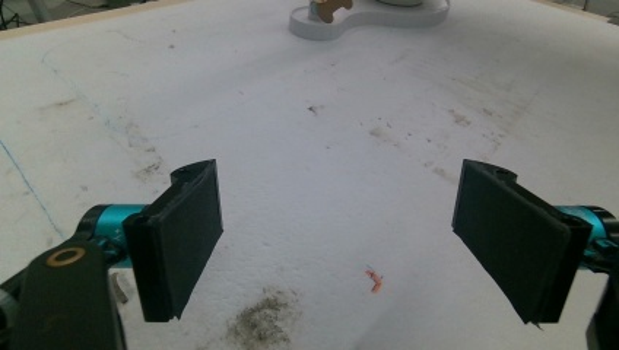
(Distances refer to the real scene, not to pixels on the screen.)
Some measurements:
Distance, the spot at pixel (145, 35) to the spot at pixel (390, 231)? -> Close to 29.3 cm.
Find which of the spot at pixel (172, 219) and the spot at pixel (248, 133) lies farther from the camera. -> The spot at pixel (248, 133) is further away.
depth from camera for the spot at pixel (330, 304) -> The spot at pixel (330, 304) sits about 14.1 cm away.
